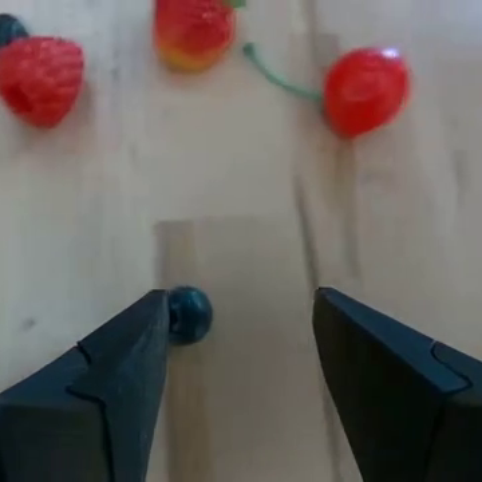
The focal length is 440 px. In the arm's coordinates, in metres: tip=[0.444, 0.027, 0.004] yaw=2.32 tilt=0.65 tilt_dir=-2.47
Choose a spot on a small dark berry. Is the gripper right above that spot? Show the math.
Small dark berry: at (189, 315)
Spot straight below the gripper: (244, 319)
Gap right in the picture ≈ -0.015 m
Gap up in the picture ≈ 0.000 m
Picture right, in the arm's axes = (cos(yaw), sin(yaw)) = (cos(2.32), sin(2.32)) = (-0.681, 0.732)
Picture up, in the arm's axes = (-sin(yaw), cos(yaw)) = (-0.732, -0.681)
Move = gap right × picture right + gap up × picture up = -0.015 × (-0.681, 0.732) + 0.000 × (-0.732, -0.681) = (0.010, -0.011) m
Target = tip + move = (0.444, 0.027) + (0.010, -0.011) = (0.454, 0.016) m
Distance to move = √(0.010² + (-0.011)²) = 0.015 m
Lined up (within 0.02 m)? 0.015 < 0.02, so yes
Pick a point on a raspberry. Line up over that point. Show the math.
Raspberry: at (38, 78)
Spot straight below the gripper: (244, 319)
Gap right in the picture ≈ -0.055 m
Gap up in the picture ≈ 0.060 m
Picture right, in the arm's axes = (cos(yaw), sin(yaw)) = (cos(2.32), sin(2.32)) = (-0.681, 0.732)
Picture up, in the arm's axes = (-sin(yaw), cos(yaw)) = (-0.732, -0.681)
Move = gap right × picture right + gap up × picture up = -0.055 × (-0.681, 0.732) + 0.060 × (-0.732, -0.681) = (-0.006, -0.081) m
Target = tip + move = (0.444, 0.027) + (-0.006, -0.081) = (0.438, -0.054) m
Distance to move = √((-0.006)² + (-0.081)²) = 0.081 m
Lined up to begin with (within 0.02 m)? 0.081 ≥ 0.02, so no
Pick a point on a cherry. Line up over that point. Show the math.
Cherry: at (366, 91)
Spot straight below the gripper: (244, 319)
Gap right in the picture ≈ 0.035 m
Gap up in the picture ≈ 0.062 m
Picture right, in the arm's axes = (cos(yaw), sin(yaw)) = (cos(2.32), sin(2.32)) = (-0.681, 0.732)
Picture up, in the arm's axes = (-sin(yaw), cos(yaw)) = (-0.732, -0.681)
Move = gap right × picture right + gap up × picture up = 0.035 × (-0.681, 0.732) + 0.062 × (-0.732, -0.681) = (-0.069, -0.017) m
Target = tip + move = (0.444, 0.027) + (-0.069, -0.017) = (0.375, 0.010) m
Distance to move = √((-0.069)² + (-0.017)²) = 0.071 m
Lined up to begin with (within 0.02 m)? 0.071 ≥ 0.02, so no
